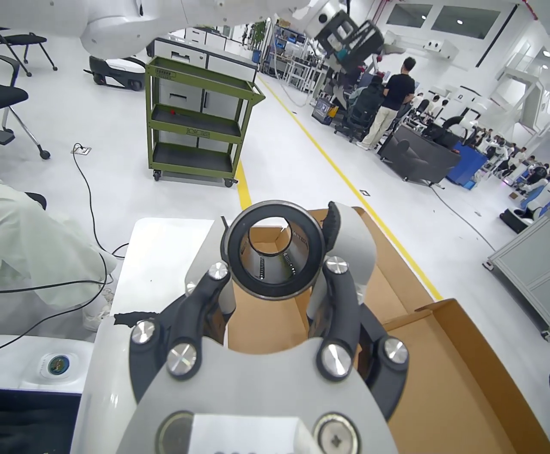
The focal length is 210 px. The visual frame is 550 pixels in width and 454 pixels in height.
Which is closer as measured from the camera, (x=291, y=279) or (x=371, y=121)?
(x=291, y=279)

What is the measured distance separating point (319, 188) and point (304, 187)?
204 mm

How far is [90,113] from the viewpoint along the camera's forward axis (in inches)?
75.44

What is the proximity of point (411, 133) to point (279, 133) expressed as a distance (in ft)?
6.718

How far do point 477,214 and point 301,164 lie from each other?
329.3cm

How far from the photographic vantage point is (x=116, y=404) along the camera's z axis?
30.4 cm

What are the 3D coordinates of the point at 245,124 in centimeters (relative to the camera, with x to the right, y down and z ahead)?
(-17.3, -67.3, 146.0)

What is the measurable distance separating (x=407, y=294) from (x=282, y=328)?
12.05 inches

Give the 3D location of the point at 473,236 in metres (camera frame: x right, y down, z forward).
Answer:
(2.807, 0.249, 2.618)

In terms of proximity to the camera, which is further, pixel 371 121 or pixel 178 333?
pixel 371 121

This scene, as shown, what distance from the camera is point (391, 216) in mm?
2288

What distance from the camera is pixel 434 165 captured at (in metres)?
3.047

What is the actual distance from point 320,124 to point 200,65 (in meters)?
3.094

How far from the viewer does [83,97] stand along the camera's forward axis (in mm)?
2095

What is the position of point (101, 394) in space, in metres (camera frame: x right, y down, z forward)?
(-0.276, 0.290, 0.307)

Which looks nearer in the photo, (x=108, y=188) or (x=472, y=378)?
(x=472, y=378)

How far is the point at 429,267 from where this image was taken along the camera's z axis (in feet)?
6.039

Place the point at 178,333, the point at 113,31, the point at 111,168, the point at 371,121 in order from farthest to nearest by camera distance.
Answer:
the point at 371,121
the point at 111,168
the point at 113,31
the point at 178,333

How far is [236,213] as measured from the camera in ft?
5.105

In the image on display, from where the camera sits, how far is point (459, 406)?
286mm

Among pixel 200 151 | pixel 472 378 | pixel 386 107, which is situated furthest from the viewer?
pixel 386 107

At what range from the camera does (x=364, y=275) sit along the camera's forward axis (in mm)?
92

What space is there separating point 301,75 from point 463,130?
382.7cm
